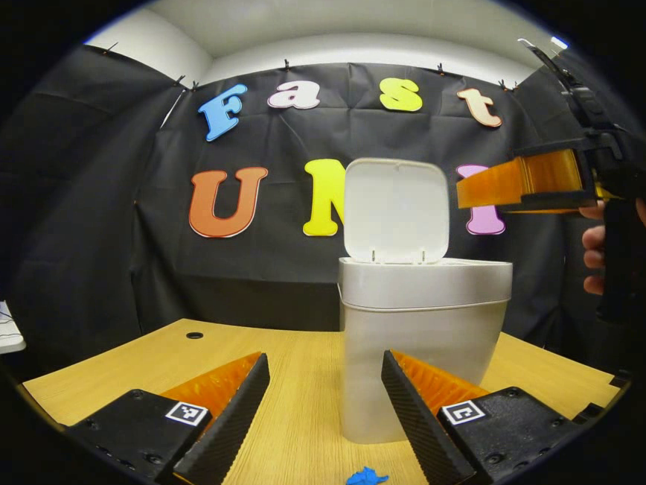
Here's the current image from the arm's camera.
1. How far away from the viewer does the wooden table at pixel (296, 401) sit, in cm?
I'd estimate 33.4 cm.
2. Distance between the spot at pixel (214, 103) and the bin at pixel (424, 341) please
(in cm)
Straight line: 125.4 cm.
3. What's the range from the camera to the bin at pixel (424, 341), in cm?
I'd estimate 19.8 cm.
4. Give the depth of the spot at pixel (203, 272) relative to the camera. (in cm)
77.5 cm or so.
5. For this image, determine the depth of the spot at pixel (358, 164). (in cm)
Around 38.5 cm.
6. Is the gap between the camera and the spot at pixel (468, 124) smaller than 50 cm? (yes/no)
no
